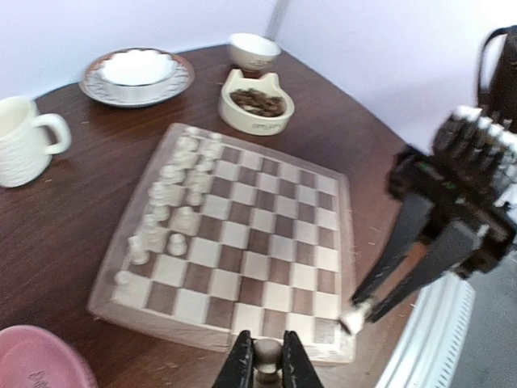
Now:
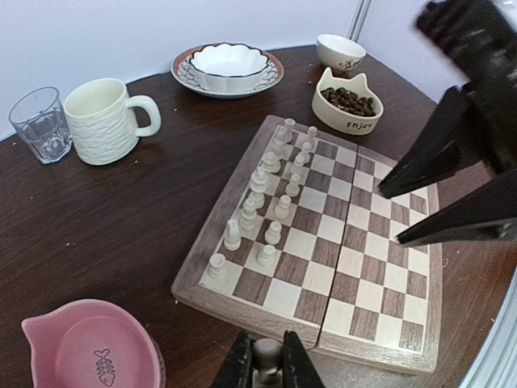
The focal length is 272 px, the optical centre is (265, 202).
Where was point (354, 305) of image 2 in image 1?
[262, 307]
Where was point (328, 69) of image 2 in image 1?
[236, 70]
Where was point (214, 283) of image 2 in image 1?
[125, 298]
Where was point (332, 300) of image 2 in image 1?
[240, 304]
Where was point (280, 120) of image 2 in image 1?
[185, 127]
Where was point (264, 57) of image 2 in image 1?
[173, 62]
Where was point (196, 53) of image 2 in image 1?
[104, 62]
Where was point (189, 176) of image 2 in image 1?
[98, 192]
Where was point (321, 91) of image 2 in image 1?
[230, 93]
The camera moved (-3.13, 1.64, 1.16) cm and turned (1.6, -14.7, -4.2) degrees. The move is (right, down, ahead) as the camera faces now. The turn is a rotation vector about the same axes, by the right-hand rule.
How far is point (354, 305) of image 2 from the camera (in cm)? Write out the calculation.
Same point in image 1: (262, 307)
Lens distortion: too large to triangulate
Depth ≈ 24.8 cm
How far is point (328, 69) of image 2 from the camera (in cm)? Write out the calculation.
Same point in image 1: (236, 70)
Lens distortion: too large to triangulate
Depth ≈ 44.5 cm
